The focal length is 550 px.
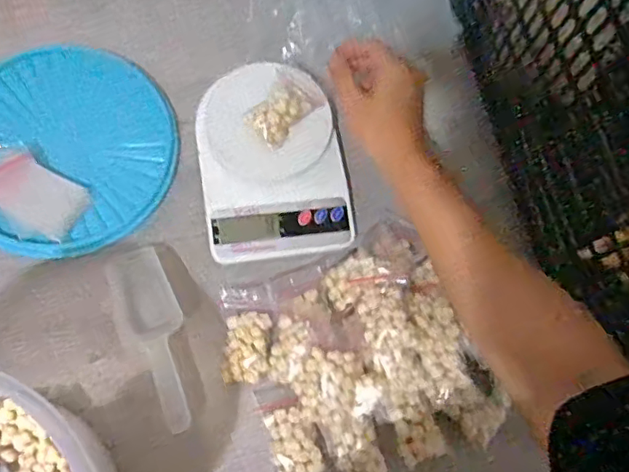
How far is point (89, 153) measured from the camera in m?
0.480

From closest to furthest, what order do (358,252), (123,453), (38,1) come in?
(123,453) < (358,252) < (38,1)

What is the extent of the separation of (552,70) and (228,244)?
0.279 m

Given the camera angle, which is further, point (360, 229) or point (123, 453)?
point (360, 229)

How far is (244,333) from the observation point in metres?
0.446

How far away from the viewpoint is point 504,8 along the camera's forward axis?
470 mm

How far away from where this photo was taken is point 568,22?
397 mm

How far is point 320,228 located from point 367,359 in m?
0.121

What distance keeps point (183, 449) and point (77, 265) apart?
0.594 ft

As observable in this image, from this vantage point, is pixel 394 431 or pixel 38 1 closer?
pixel 394 431

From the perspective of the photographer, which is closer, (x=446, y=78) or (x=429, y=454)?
(x=429, y=454)

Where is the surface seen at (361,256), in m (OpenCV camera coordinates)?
(0.039, 0.018, 0.480)

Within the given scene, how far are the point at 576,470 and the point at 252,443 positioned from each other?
231 millimetres

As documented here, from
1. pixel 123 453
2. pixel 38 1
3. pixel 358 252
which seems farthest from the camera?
pixel 38 1

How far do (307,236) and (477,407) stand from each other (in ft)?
0.650

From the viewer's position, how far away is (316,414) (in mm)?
432

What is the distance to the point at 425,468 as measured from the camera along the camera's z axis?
0.452 meters

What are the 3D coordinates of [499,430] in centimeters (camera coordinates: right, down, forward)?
(14.7, 15.7, 46.3)

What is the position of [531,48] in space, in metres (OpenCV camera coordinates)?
(0.161, -0.142, 0.439)

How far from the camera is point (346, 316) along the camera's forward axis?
468 mm

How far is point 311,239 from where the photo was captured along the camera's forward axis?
492 millimetres

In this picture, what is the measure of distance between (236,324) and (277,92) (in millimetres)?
206

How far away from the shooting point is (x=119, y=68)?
506 mm
